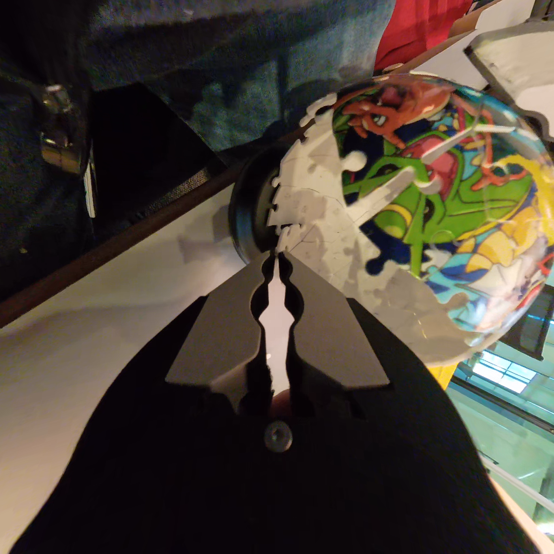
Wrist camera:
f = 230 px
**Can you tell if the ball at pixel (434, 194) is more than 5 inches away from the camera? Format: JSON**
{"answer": false}

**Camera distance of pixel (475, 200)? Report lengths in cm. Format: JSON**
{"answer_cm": 6.6}

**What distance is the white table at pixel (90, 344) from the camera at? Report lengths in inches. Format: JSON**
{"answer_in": 4.4}

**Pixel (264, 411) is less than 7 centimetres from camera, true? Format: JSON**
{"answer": false}

